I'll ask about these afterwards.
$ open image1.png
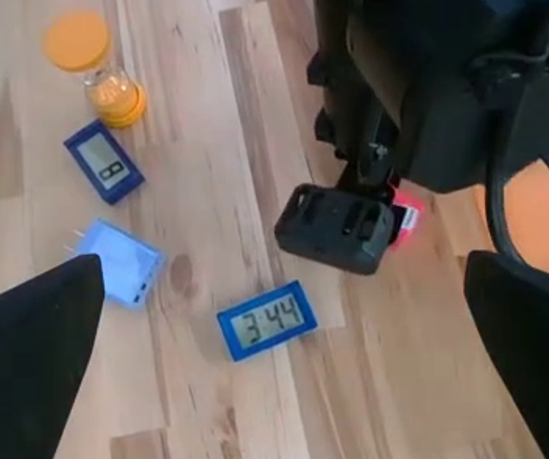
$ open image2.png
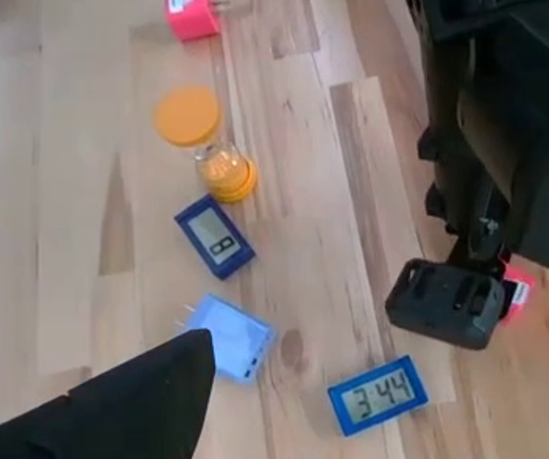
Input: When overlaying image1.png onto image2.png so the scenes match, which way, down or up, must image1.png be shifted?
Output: down
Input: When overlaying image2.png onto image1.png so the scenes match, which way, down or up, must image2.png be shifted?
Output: up
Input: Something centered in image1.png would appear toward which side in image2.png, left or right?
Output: right
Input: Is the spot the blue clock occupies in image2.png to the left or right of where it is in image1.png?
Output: right
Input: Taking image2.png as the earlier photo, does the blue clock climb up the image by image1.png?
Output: yes
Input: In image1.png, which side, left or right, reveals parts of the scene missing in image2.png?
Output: right
